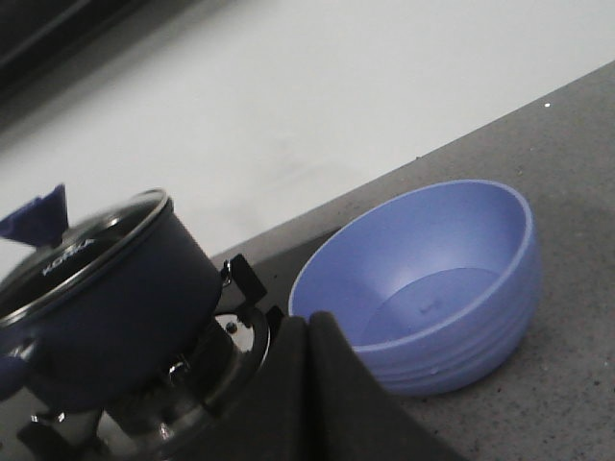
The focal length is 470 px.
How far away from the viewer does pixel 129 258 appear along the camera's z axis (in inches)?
11.86

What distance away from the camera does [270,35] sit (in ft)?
1.749

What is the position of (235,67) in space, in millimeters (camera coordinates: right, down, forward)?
(-88, -178, 550)

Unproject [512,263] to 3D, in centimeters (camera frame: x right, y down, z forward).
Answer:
(9.0, 1.9, 21.1)

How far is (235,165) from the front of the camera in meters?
0.600

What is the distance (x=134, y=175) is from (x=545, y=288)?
50.5cm

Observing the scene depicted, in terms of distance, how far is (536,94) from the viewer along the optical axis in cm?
54.3

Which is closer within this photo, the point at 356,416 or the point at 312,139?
the point at 356,416

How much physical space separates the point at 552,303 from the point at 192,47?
0.457m

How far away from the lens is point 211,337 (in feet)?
1.206

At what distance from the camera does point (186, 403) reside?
34.8cm

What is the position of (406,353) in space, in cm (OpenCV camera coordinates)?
(4.3, 6.0, 21.4)

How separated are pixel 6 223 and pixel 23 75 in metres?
0.255

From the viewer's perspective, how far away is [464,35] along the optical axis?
0.520m

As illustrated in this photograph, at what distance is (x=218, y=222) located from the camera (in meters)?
0.637

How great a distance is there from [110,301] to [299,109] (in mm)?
344

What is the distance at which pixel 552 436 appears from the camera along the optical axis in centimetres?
21.7

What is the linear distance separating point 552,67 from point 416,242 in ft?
1.088

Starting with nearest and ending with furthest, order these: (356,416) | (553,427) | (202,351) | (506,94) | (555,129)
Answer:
(356,416) → (553,427) → (202,351) → (555,129) → (506,94)

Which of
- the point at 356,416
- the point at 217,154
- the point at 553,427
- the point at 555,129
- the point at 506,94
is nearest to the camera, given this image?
the point at 356,416

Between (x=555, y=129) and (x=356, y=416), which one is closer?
(x=356, y=416)

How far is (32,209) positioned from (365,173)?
37.7 centimetres
